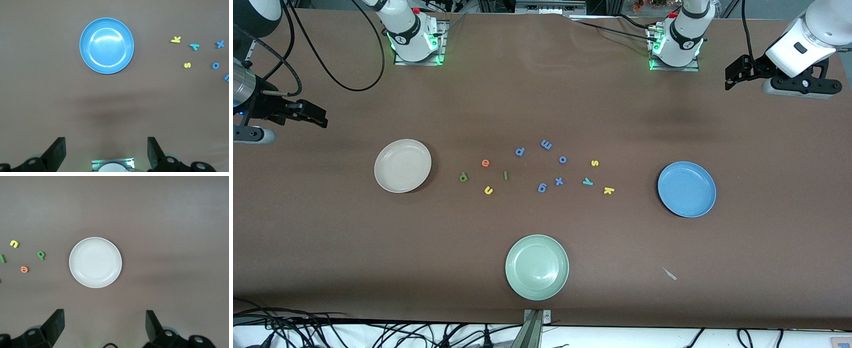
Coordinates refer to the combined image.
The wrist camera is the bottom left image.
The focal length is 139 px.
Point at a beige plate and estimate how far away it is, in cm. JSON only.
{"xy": [95, 262], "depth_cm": 54.3}
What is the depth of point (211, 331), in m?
0.646
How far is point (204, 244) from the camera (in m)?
0.548
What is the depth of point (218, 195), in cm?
50.7
